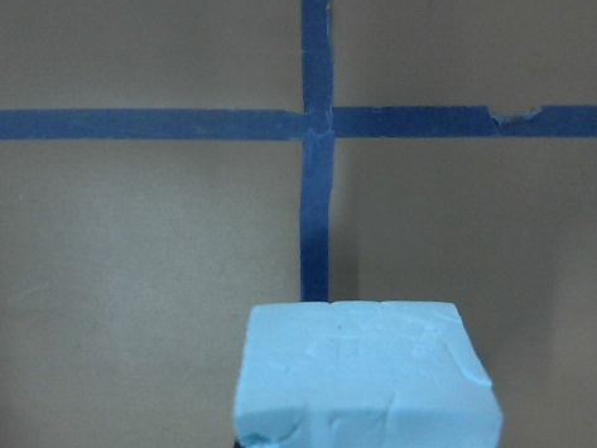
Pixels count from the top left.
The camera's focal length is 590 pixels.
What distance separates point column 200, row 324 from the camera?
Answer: Approx. 21.6 cm
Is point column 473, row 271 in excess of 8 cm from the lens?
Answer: Yes
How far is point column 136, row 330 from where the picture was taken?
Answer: Approx. 21.9 cm
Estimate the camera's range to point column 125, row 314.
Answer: Approx. 21.8 cm
